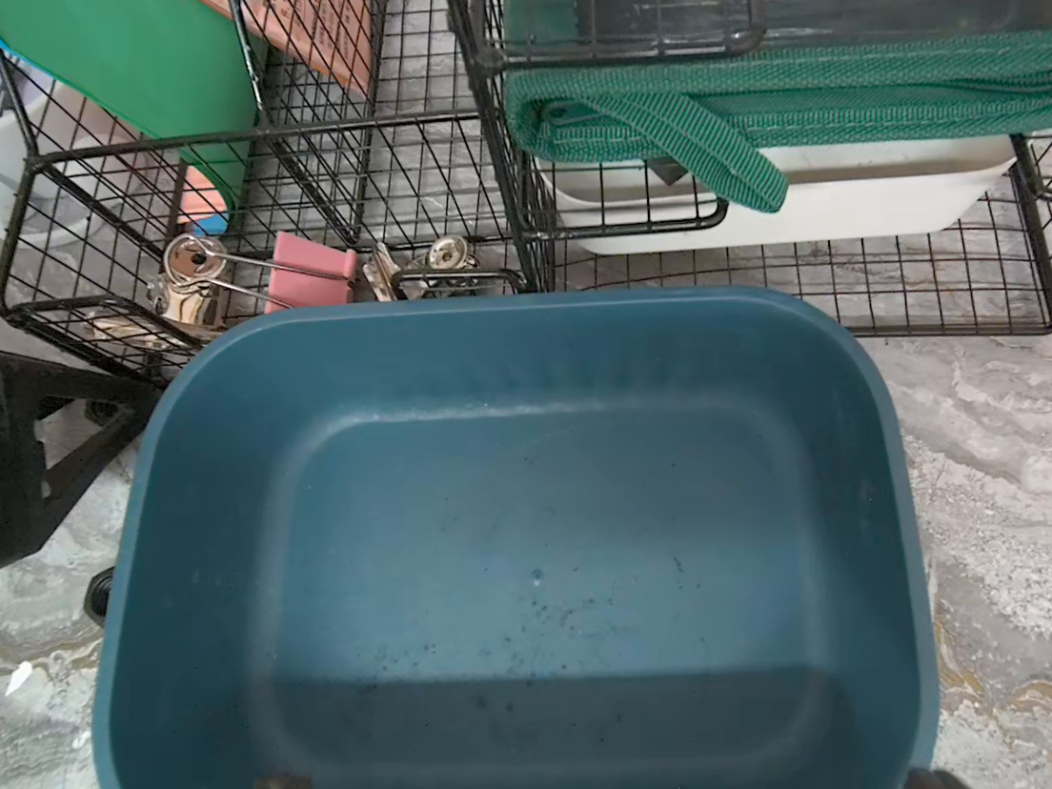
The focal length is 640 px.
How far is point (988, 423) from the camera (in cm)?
27.1
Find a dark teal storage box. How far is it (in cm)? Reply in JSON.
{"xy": [518, 573], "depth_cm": 26.2}
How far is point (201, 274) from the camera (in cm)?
27.9
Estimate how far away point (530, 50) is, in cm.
17.2
